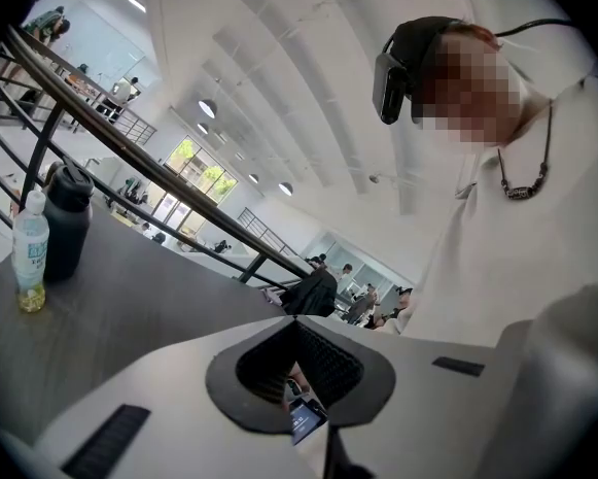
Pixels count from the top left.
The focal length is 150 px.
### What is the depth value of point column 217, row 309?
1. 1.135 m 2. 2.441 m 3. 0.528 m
3. 0.528 m

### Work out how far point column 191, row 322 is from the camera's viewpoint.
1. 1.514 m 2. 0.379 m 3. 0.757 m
2. 0.379 m

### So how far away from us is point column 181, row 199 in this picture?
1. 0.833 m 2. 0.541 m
2. 0.541 m

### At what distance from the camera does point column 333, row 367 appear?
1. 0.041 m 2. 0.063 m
2. 0.063 m

